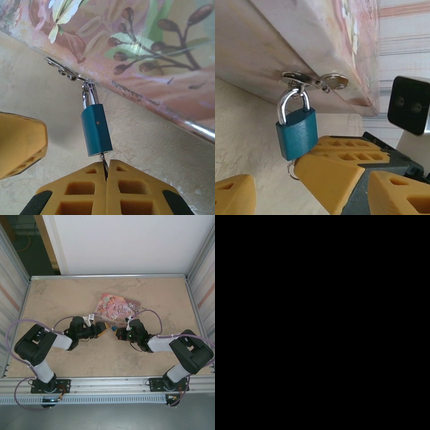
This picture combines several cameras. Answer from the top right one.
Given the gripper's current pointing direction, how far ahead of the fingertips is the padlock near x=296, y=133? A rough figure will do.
0.04 metres
